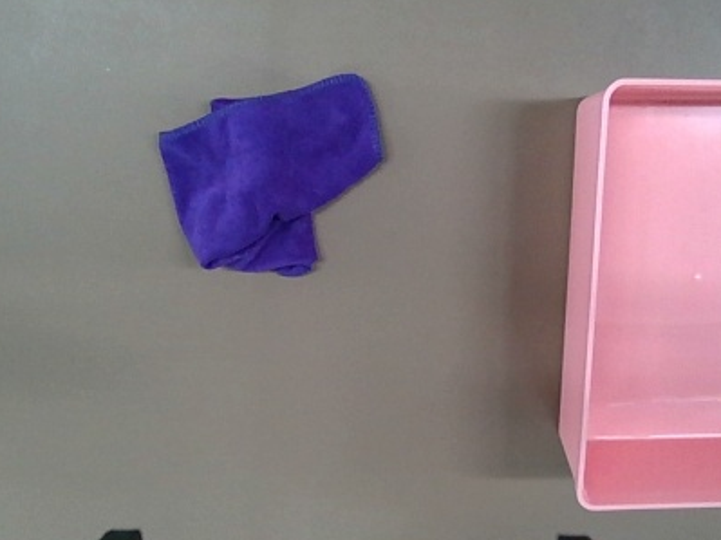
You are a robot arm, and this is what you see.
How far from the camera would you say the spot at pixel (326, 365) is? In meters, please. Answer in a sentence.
The estimated depth of the spot at pixel (326, 365) from the camera is 0.614 m.
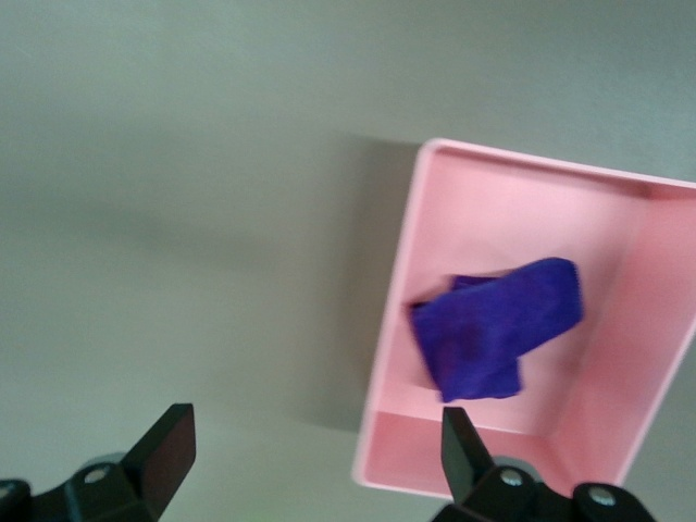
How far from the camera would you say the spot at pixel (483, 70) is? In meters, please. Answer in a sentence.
The estimated depth of the spot at pixel (483, 70) from the camera is 0.368 m.
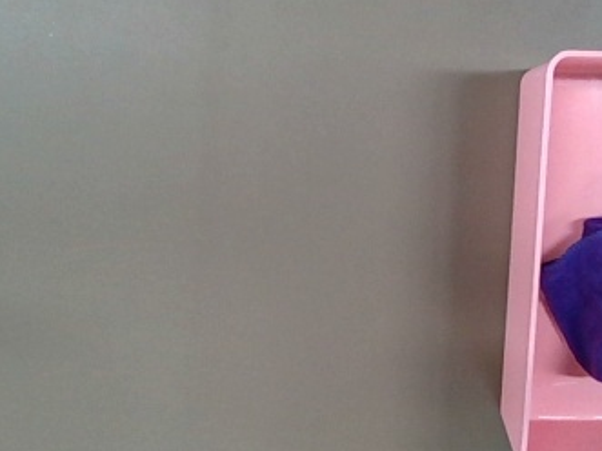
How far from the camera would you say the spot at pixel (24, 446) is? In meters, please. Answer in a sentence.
The estimated depth of the spot at pixel (24, 446) from the camera is 0.631 m.
